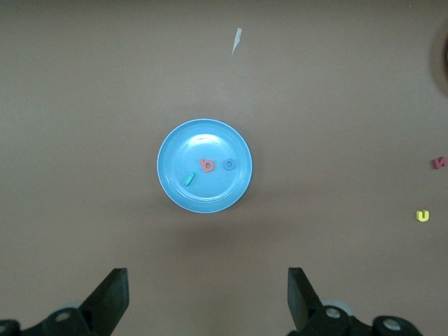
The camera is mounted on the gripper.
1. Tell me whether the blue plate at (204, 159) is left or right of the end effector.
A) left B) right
A
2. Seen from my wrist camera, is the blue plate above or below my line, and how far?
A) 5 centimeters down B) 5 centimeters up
B
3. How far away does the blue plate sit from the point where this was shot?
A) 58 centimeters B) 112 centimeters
A
